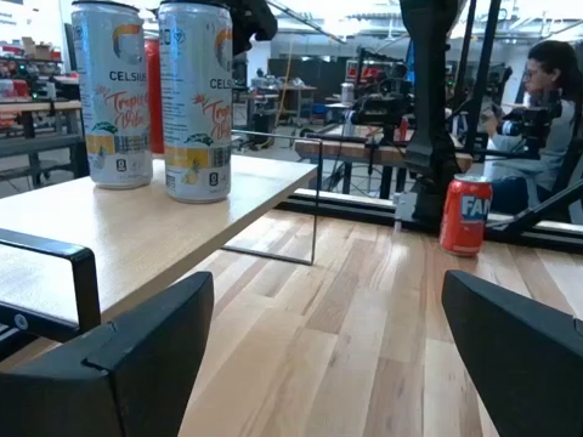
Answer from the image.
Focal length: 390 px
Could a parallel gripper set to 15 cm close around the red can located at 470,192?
yep
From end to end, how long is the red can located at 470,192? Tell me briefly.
13.0 cm or so.
